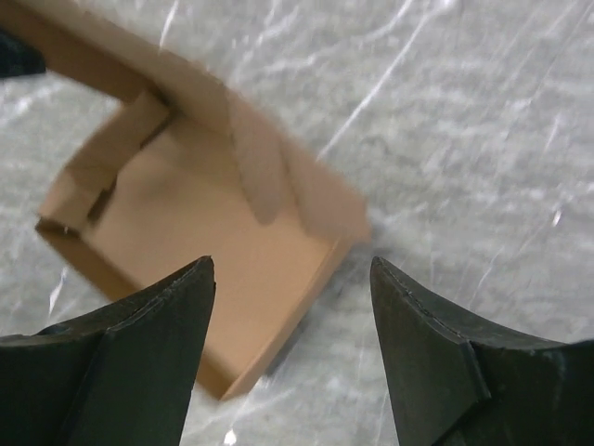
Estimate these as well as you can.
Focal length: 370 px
1. Along the viewing direction, how far away is point 402,54?
about 28.1 centimeters
2. how far between the box at 213,233 and point 114,258
about 8.2 centimeters
3. Depth reading at point 114,258?
about 27.9 centimeters
4. Give the depth of the box at 213,233 relative to the camera.
about 26.8 centimeters
